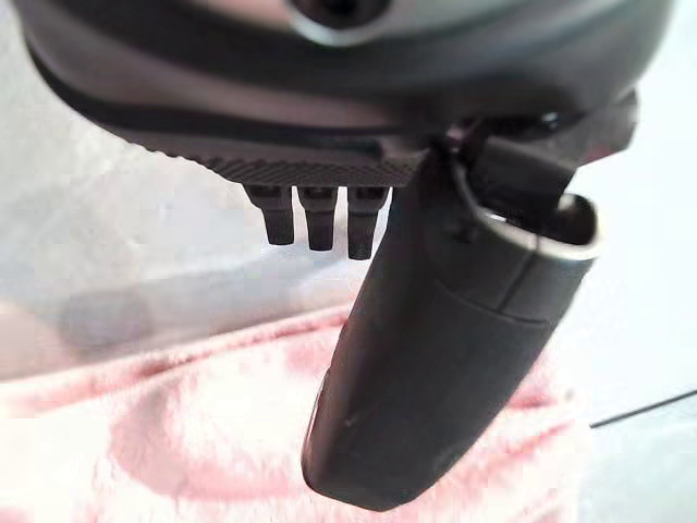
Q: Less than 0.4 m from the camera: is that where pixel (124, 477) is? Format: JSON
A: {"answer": true}
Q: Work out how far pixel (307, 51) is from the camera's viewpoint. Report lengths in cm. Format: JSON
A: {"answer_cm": 4.1}
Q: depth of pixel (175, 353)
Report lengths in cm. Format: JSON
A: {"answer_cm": 20.1}
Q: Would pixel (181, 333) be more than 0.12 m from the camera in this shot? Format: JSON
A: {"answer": true}
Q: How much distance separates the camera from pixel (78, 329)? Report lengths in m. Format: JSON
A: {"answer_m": 0.221}
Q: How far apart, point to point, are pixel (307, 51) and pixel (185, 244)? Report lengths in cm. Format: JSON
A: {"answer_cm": 20.7}
